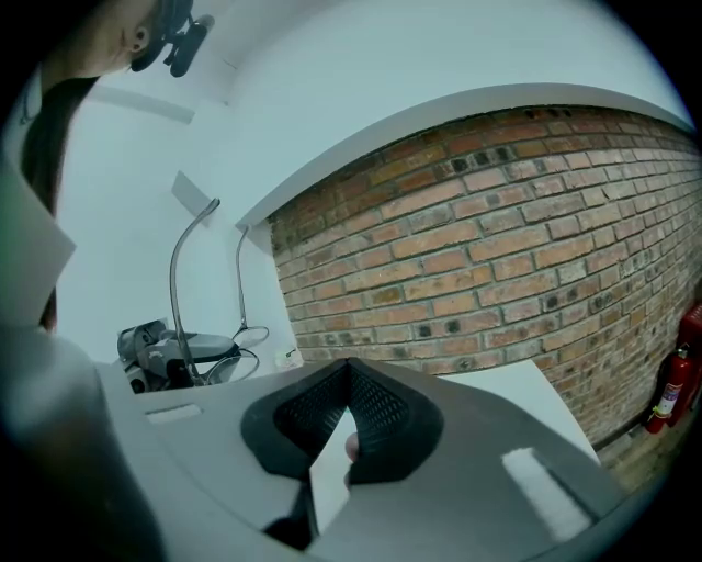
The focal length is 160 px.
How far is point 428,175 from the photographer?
39.0 cm

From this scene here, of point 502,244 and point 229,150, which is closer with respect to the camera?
point 502,244

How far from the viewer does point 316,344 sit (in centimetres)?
60.5

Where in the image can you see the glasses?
(183,46)

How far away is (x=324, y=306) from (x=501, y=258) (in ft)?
1.808

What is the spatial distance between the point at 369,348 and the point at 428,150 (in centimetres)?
62.3

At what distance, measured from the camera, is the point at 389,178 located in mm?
436

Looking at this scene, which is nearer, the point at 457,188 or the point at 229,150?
the point at 457,188

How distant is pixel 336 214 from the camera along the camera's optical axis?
520 mm

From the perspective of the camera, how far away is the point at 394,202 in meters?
0.438

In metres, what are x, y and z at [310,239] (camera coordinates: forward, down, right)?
(0.574, -0.142, -0.147)

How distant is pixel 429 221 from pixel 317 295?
429 mm

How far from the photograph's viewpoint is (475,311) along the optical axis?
0.368 meters

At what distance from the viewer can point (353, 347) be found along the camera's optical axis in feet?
1.735

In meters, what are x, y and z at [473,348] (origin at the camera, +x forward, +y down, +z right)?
(0.373, 0.188, 0.330)

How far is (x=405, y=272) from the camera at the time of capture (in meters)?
0.441

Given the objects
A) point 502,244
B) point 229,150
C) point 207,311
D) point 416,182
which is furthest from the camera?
point 229,150

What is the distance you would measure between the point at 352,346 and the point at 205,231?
68.8 cm
